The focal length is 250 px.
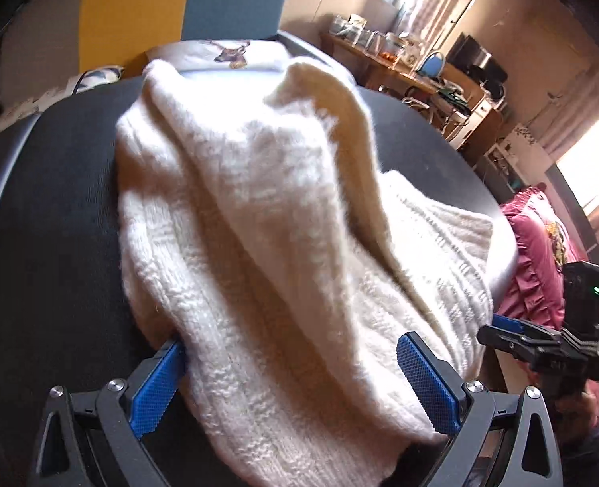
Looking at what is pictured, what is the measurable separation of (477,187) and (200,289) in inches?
24.08

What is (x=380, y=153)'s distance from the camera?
0.34 meters

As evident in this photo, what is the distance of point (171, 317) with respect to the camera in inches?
3.92

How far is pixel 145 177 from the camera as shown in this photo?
0.12 meters

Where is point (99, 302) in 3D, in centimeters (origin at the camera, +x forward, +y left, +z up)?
(12.9, 14.4, -4.0)

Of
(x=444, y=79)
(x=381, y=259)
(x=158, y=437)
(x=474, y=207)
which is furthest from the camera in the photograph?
(x=444, y=79)

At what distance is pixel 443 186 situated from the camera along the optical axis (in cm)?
37.2

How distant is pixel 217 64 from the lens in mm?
551

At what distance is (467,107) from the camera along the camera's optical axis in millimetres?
1274

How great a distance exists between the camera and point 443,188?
36.8cm

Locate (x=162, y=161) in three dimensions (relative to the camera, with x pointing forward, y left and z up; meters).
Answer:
(0.121, 0.078, 0.049)

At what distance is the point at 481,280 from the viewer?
20.1 centimetres

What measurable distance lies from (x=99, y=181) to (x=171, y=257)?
161 millimetres

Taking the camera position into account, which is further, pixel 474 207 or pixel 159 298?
pixel 474 207

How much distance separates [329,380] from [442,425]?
7.1 cm

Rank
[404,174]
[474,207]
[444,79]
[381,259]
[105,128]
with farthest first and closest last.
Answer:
[444,79]
[474,207]
[404,174]
[105,128]
[381,259]

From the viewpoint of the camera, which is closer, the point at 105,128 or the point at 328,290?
the point at 328,290

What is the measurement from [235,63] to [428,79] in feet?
4.44

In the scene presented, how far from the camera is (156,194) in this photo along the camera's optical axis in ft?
0.40

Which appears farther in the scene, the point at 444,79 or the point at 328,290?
the point at 444,79

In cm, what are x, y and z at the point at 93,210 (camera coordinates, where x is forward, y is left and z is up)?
(15.9, 18.3, 3.3)

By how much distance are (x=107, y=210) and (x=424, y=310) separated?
0.28m
